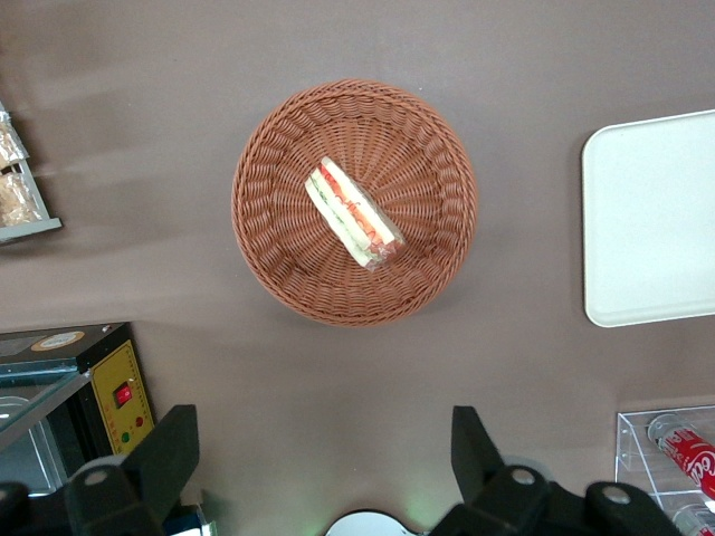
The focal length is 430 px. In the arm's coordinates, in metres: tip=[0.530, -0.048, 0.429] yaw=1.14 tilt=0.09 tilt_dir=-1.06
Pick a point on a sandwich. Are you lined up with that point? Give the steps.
Sandwich: pixel (352, 216)
Going straight down, the gripper lands at: (362, 255)
Gap right in the picture ≈ -0.012 m
Gap up in the picture ≈ 0.038 m
Picture right, in the arm's axes = (cos(yaw), sin(yaw)) = (cos(1.14), sin(1.14)) = (0.418, 0.909)
Picture up, in the arm's axes = (-sin(yaw), cos(yaw)) = (-0.909, 0.418)
Move = gap right * picture right + gap up * picture up = -0.012 * (0.418, 0.909) + 0.038 * (-0.909, 0.418) = (-0.040, 0.005) m
New position = tip + move = (0.530, -0.048) + (-0.040, 0.005) = (0.490, -0.043) m
Distance to move = sqrt((-0.040)^2 + 0.005^2) = 0.040 m
Lined up (within 0.02 m)? 0.040 >= 0.02, so no
